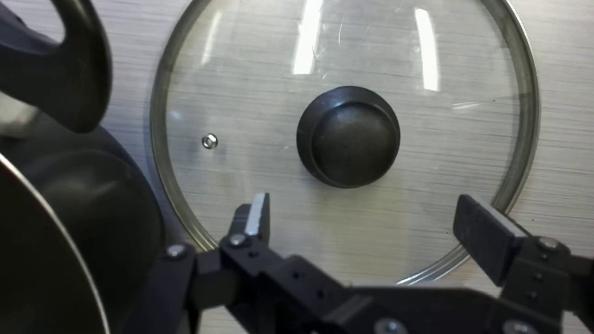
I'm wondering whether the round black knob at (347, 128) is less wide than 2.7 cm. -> No.
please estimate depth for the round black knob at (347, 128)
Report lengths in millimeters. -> 166 mm.
